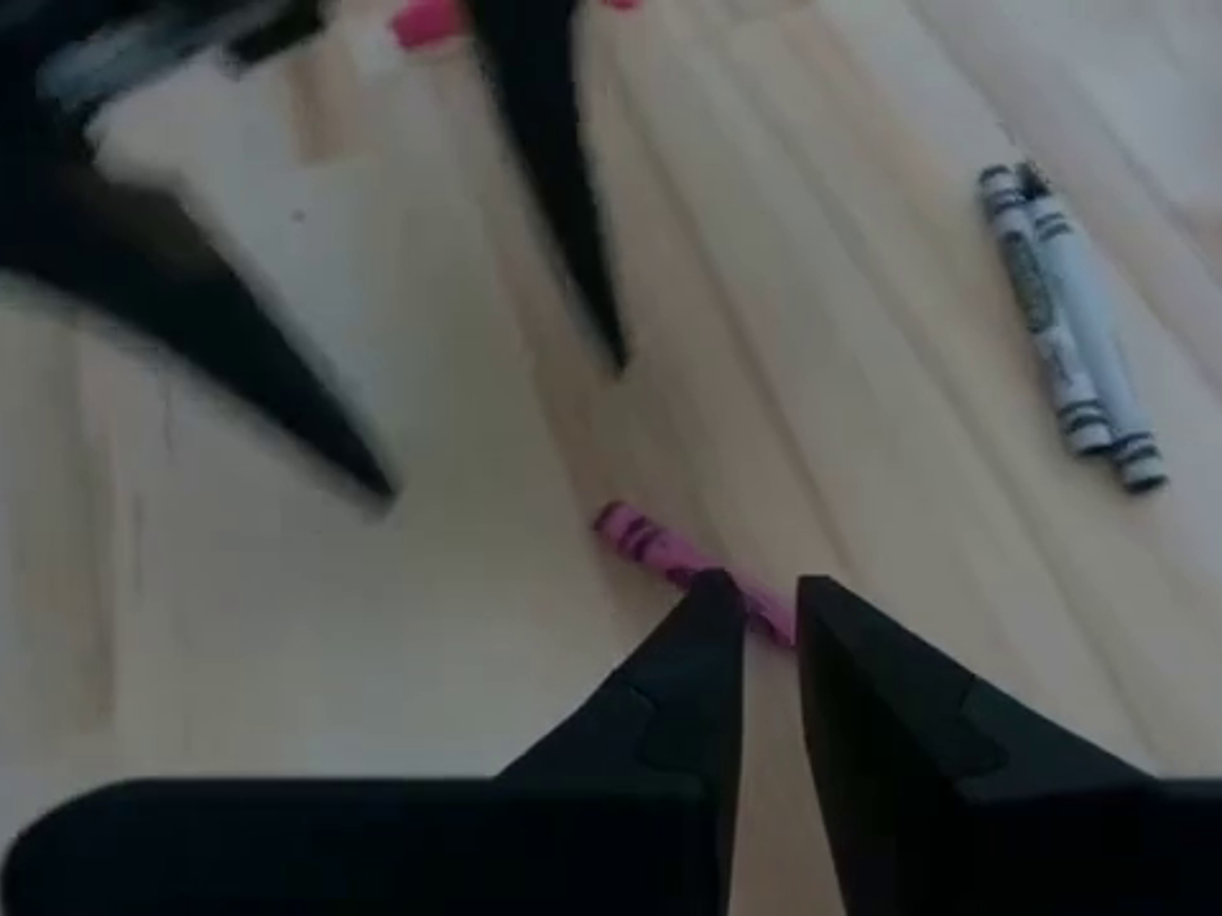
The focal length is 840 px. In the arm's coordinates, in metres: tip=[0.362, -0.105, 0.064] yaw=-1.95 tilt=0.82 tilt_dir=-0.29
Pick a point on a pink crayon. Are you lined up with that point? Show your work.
Pink crayon: at (628, 531)
Spot straight below the gripper: (779, 703)
Gap right in the image ≈ -0.032 m
Gap up in the image ≈ 0.037 m
Image right, in the arm's axes = (cos(yaw), sin(yaw)) = (cos(-1.95), sin(-1.95)) = (-0.370, -0.929)
Image up, in the arm's axes = (-sin(yaw), cos(yaw)) = (0.929, -0.370)
Move = gap right × image right + gap up × image up = -0.032 × (-0.370, -0.929) + 0.037 × (0.929, -0.370) = (0.046, 0.016) m
New position = tip + move = (0.362, -0.105) + (0.046, 0.016) = (0.408, -0.089) m
Length of the move = √(0.046² + 0.016²) = 0.049 m
Lined up (within 0.02 m)? 0.049 ≥ 0.02, so no
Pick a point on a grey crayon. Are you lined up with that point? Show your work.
Grey crayon: at (1065, 253)
Spot straight below the gripper: (779, 703)
Gap right in the image ≈ 0.072 m
Gap up in the image ≈ 0.103 m
Image right, in the arm's axes = (cos(yaw), sin(yaw)) = (cos(-1.95), sin(-1.95)) = (-0.370, -0.929)
Image up, in the arm's axes = (-sin(yaw), cos(yaw)) = (0.929, -0.370)
Move = gap right × image right + gap up × image up = 0.072 × (-0.370, -0.929) + 0.103 × (0.929, -0.370) = (0.069, -0.105) m
New position = tip + move = (0.362, -0.105) + (0.069, -0.105) = (0.431, -0.210) m
Length of the move = √(0.069² + (-0.105)²) = 0.126 m
Lined up (within 0.02 m)? 0.126 ≥ 0.02, so no
